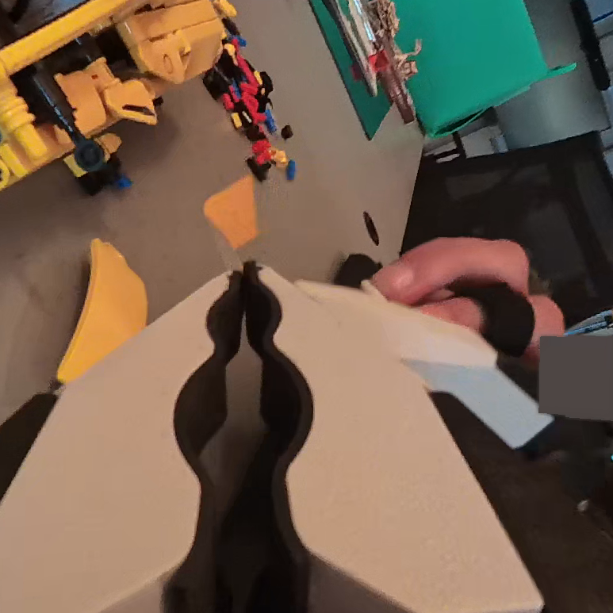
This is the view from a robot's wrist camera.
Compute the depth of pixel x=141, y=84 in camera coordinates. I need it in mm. 197
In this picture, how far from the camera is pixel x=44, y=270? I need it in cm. 19.1
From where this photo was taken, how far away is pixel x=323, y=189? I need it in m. 0.515
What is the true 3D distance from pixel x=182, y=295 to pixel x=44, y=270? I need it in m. 0.076
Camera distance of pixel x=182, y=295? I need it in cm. 26.0
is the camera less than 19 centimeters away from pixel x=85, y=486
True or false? true
